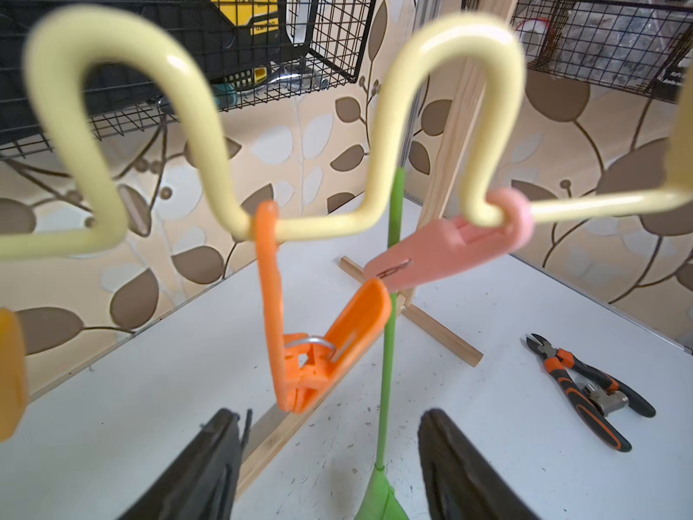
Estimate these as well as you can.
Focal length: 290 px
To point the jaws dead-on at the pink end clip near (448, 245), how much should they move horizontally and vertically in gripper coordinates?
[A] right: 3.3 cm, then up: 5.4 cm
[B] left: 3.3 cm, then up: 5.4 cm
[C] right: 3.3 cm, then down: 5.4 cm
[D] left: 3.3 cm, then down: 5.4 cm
[A] right: 3.3 cm, then up: 5.4 cm
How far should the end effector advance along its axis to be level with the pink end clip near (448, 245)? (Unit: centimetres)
1.2 cm.
